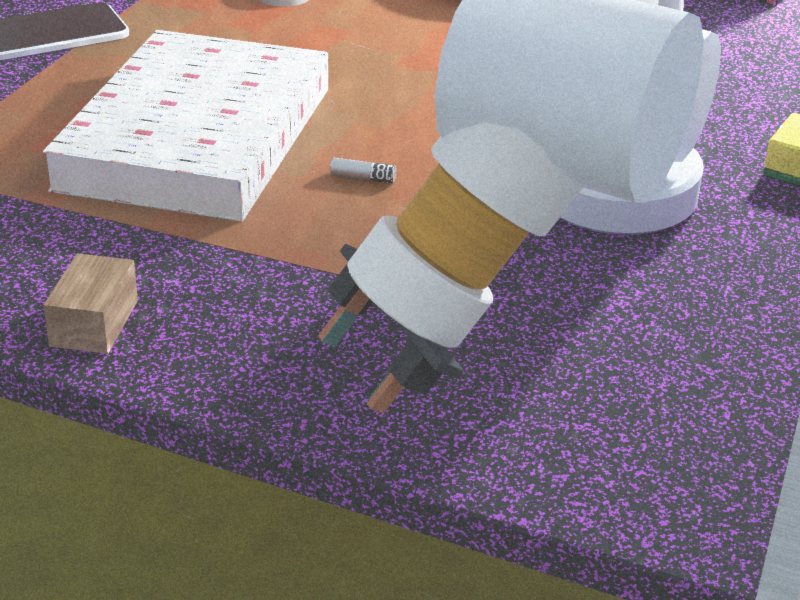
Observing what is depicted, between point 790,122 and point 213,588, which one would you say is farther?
point 213,588

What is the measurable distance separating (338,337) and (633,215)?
1.116 feet

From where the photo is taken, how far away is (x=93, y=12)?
4.477ft

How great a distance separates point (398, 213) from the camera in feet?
3.591

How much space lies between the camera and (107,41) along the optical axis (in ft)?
4.362

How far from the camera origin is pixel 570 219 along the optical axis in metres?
1.083

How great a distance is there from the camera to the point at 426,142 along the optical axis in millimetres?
1188

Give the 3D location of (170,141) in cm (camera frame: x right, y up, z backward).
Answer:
(-17.6, 12.1, -110.6)

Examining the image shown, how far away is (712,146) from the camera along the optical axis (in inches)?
47.07

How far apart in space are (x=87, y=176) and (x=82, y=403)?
0.241 metres

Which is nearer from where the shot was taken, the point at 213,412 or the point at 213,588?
the point at 213,412

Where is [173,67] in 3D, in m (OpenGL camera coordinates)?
(-0.190, 0.195, -1.211)

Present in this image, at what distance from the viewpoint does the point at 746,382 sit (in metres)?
0.934

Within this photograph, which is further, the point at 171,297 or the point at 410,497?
the point at 171,297

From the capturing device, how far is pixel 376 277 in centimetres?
74.3

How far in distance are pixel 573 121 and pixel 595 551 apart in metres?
0.253

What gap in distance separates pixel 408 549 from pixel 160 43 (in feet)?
3.358

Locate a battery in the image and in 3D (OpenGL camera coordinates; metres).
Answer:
[363,170], at (-0.028, 0.101, -1.125)
